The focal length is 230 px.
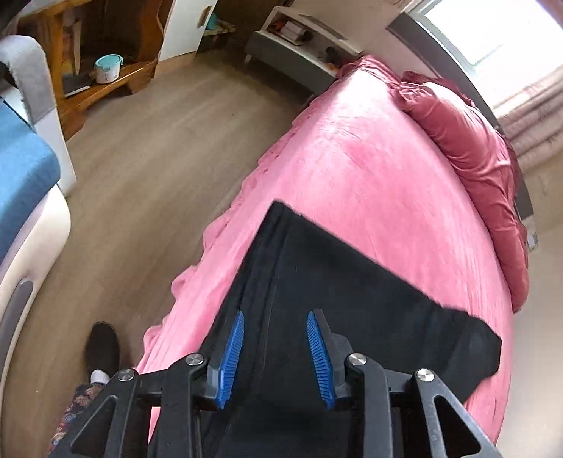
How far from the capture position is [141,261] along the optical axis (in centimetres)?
54.1

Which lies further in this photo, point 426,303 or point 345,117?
point 345,117

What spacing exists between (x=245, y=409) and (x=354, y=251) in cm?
17.9

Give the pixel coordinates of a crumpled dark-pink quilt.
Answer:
(469, 147)

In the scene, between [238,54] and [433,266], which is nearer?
[433,266]

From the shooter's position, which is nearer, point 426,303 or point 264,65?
point 426,303

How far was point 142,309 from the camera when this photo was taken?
49.8 centimetres

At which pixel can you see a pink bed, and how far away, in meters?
[356,169], 0.324 meters

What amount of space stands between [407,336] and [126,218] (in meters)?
0.696

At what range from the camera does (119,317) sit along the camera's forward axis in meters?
0.458

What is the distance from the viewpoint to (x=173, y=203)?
0.647 metres

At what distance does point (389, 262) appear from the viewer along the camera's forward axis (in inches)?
10.87

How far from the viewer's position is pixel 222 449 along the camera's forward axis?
0.345 feet

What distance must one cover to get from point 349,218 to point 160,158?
66.6 centimetres

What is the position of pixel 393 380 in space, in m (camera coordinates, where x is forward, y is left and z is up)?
(0.063, -0.041, -0.053)

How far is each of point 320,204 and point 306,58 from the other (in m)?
1.135

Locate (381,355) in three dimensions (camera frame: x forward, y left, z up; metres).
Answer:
(0.196, -0.104, -0.126)

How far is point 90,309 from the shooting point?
16.69 inches

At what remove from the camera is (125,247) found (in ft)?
1.735
